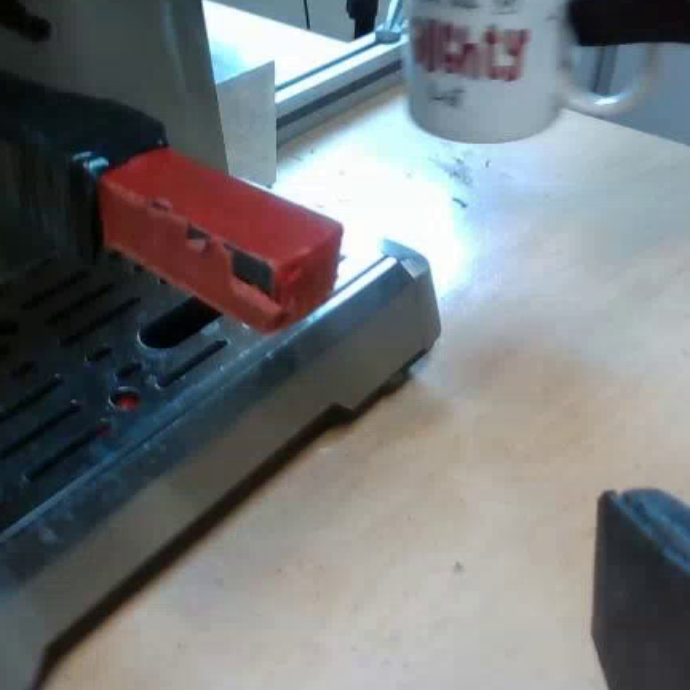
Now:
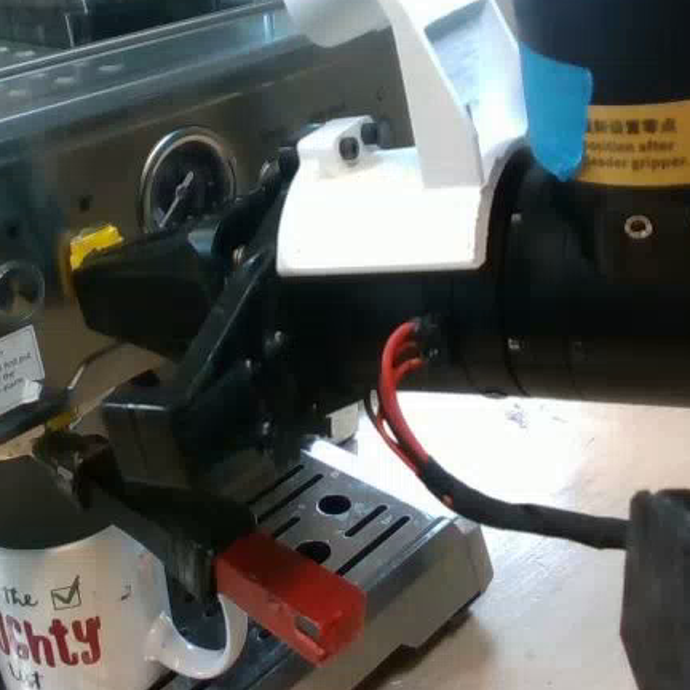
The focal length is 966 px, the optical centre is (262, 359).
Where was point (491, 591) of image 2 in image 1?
[435, 353]
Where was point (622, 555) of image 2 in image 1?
[585, 316]
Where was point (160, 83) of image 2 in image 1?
out of view
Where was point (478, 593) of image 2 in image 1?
[423, 351]
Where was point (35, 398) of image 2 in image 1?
out of view
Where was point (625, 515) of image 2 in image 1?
[586, 275]
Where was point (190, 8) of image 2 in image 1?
out of view
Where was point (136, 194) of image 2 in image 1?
out of view
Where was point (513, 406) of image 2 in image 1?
[456, 163]
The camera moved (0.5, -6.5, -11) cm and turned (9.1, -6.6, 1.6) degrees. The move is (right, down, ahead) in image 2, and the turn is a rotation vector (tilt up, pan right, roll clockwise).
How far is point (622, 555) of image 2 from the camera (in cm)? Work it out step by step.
Match in image 1: (585, 316)
Lens distortion: small
Without the rotation = (585, 316) rotated by (-9.1, 6.6, -1.6) degrees = (717, 461)
Shift in x = 717 - 622 = 95 px
Pixels from centre = 717 - 262 = 455 px
Depth = (focal length * move right - pixels from centre * move ahead) / shift = (966 * 0.5 - 455 * (-11)) / 95 = (483 - (-5005)) / 95 = 5488 / 95 = 57.8 cm
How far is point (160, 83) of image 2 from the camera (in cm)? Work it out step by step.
Match in image 1: out of view, so can't triangulate
Estimated depth ~ 32.5 cm
